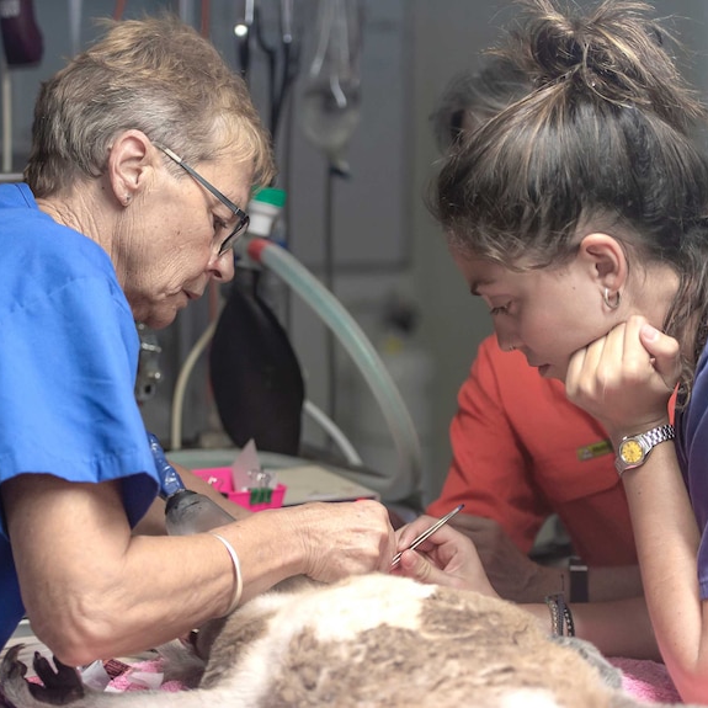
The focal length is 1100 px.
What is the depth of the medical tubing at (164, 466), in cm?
138.8
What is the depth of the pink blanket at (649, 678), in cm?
124.4
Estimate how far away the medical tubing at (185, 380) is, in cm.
235.4
